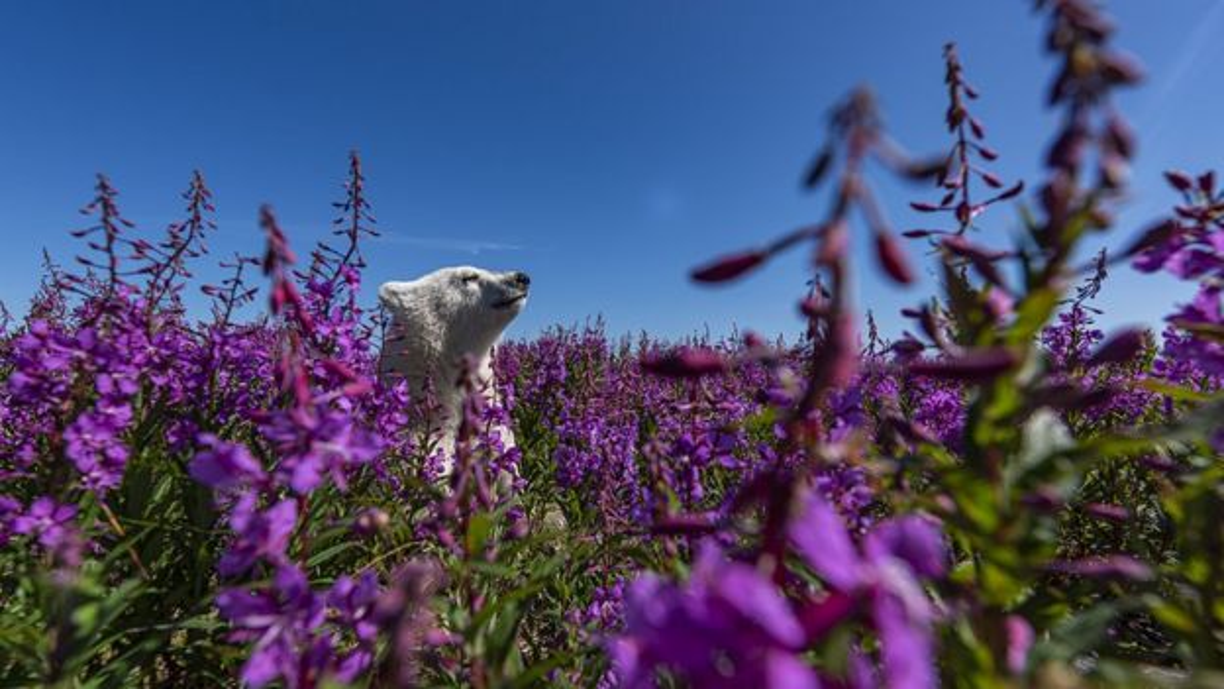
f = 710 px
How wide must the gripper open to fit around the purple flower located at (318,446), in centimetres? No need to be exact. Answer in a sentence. To grasp the purple flower located at (318,446), the gripper must open about 3 centimetres.
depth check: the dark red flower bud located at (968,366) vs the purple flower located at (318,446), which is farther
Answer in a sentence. Between the dark red flower bud located at (968,366) and the purple flower located at (318,446), the one lying at greater depth is the purple flower.
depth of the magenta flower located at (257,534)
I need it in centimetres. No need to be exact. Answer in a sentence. The magenta flower located at (257,534) appears at a camera distance of 18 centimetres.
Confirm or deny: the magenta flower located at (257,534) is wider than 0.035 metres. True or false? False.
